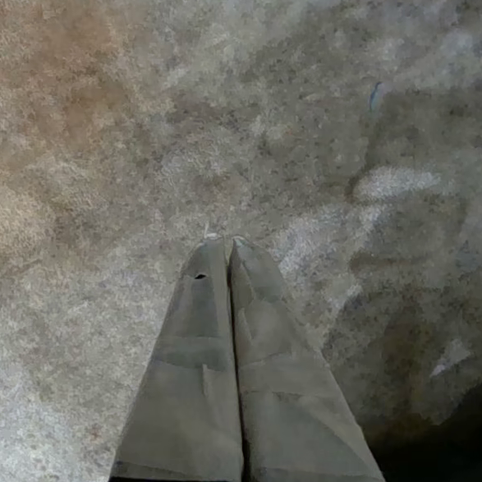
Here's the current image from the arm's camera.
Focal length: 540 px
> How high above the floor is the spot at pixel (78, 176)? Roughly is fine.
It's 0 cm up.
